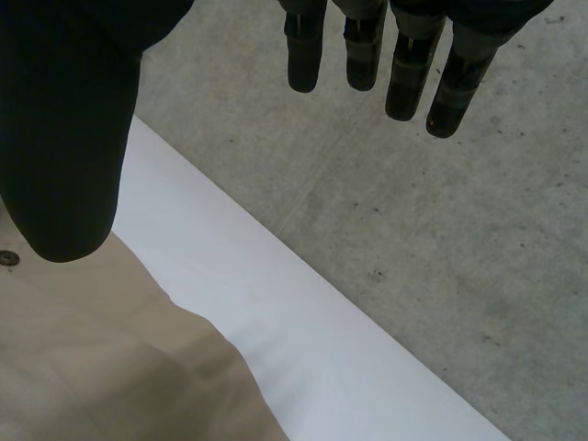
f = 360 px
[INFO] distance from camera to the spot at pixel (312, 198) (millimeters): 725
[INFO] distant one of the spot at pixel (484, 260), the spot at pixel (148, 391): spot at pixel (484, 260)
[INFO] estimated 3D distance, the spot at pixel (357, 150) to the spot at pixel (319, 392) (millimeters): 445
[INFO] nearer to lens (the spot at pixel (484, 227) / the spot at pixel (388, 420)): spot at pixel (388, 420)
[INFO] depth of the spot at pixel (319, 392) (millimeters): 393
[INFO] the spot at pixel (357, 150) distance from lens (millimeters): 688
